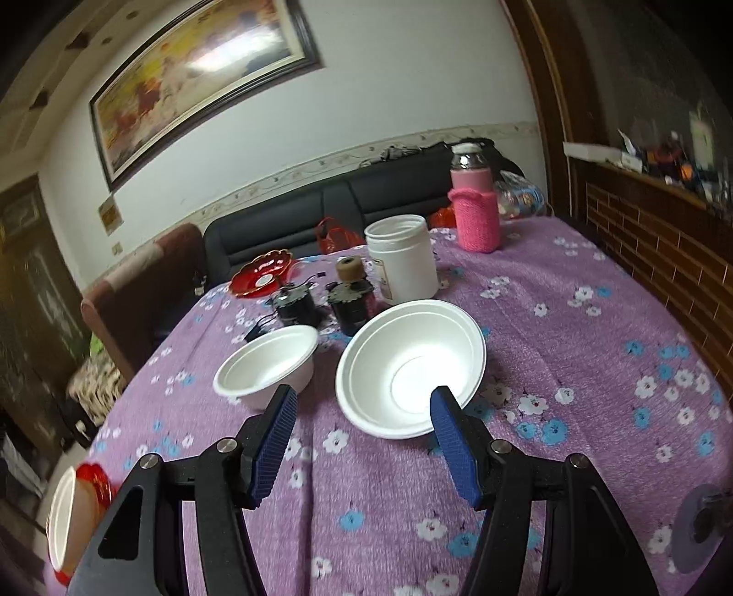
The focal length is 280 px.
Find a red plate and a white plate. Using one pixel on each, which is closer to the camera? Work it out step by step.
Red plate: at (255, 280), depth ≈ 62.2 cm
White plate: at (418, 346), depth ≈ 27.6 cm
Compare the depths: 27.6 < 62.2
Closer to the camera: white plate
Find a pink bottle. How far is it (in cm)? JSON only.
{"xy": [472, 195], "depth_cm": 38.3}
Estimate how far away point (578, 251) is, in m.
0.35
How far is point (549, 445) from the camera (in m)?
0.17
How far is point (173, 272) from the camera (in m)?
1.37
